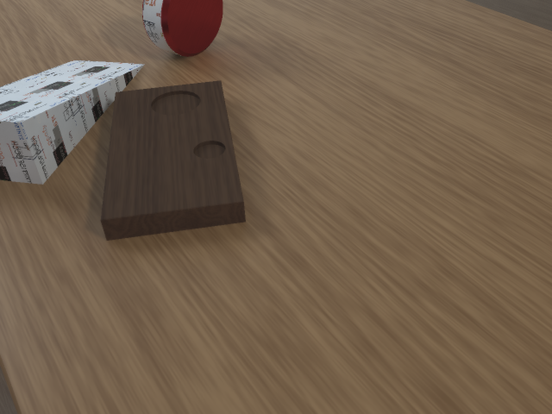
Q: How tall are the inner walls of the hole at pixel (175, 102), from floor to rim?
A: around 0.3 cm
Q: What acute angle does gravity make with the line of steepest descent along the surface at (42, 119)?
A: around 0 degrees
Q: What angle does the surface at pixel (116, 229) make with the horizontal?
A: around 90 degrees
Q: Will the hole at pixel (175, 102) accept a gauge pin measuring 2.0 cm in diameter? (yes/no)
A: yes
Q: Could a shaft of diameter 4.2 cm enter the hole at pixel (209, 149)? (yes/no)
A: no
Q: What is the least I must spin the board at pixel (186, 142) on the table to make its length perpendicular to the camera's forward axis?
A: around 81 degrees
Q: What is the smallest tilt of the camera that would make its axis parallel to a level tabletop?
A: around 39 degrees
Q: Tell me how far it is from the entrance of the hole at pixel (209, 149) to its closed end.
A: around 0.3 cm
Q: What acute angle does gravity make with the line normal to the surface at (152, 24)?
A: around 90 degrees
